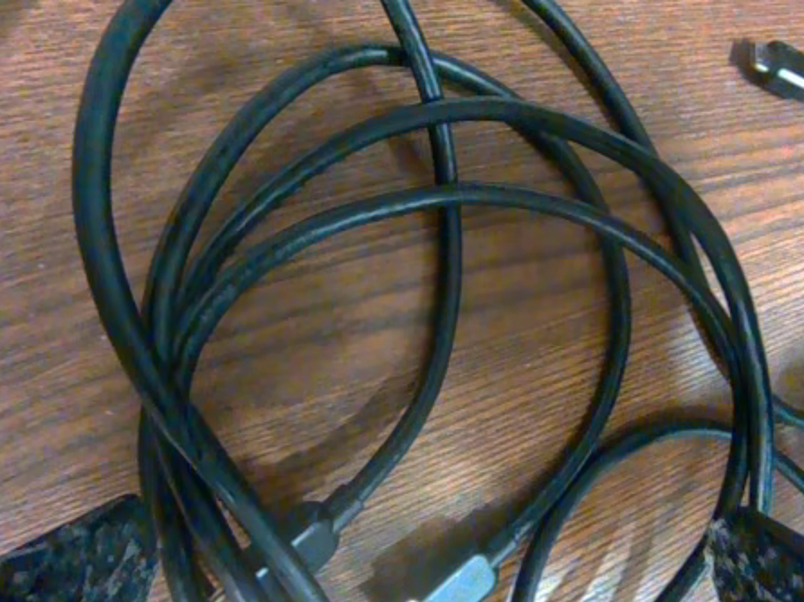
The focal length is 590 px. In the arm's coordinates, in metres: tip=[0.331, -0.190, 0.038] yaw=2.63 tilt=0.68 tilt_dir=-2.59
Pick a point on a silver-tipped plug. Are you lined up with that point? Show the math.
Silver-tipped plug: at (446, 592)
Where the gripper would land if lowered vertically: (372, 491)
Error right in the picture: about 0.017 m
Error up in the picture: about -0.024 m
Picture right, in the arm's axes = (cos(yaw), sin(yaw)) = (cos(2.63), sin(2.63)) = (-0.872, 0.490)
Picture up, in the arm's axes = (-sin(yaw), cos(yaw)) = (-0.490, -0.872)
Move = error right * picture right + error up * picture up = 0.017 * (-0.872, 0.490) + (-0.024) * (-0.490, -0.872) = (-0.003, 0.029) m
New position = tip + move = (0.331, -0.190) + (-0.003, 0.029) = (0.328, -0.161) m
Length of the move = sqrt((-0.003)^2 + 0.029^2) = 0.029 m
Lined up (within 0.02 m)? 0.029 >= 0.02, so no
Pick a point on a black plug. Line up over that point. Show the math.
Black plug: at (794, 72)
Where the gripper would land if lowered vertically: (372, 491)
Error right in the picture: about 0.145 m
Error up in the picture: about 0.135 m
Picture right, in the arm's axes = (cos(yaw), sin(yaw)) = (cos(2.63), sin(2.63)) = (-0.872, 0.490)
Picture up, in the arm's axes = (-sin(yaw), cos(yaw)) = (-0.490, -0.872)
Move = error right * picture right + error up * picture up = 0.145 * (-0.872, 0.490) + 0.135 * (-0.490, -0.872) = (-0.193, -0.047) m
New position = tip + move = (0.331, -0.190) + (-0.193, -0.047) = (0.138, -0.237) m
Length of the move = sqrt((-0.193)^2 + (-0.047)^2) = 0.199 m
Lined up already (within 0.02 m)? 0.199 >= 0.02, so no
